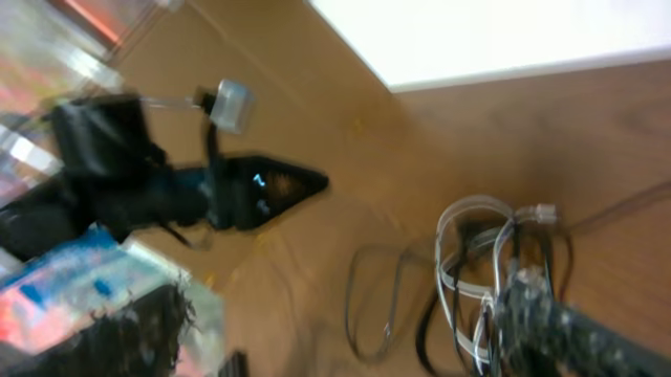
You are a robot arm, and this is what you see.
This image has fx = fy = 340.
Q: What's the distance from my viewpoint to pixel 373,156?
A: 32.4 inches
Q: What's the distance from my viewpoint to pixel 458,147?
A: 23.3 inches
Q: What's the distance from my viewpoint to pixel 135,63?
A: 33.2 inches
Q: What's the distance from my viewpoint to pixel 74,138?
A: 10.6 inches
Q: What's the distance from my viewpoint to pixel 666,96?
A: 14.4 inches
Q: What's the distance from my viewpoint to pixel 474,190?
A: 19.5 inches
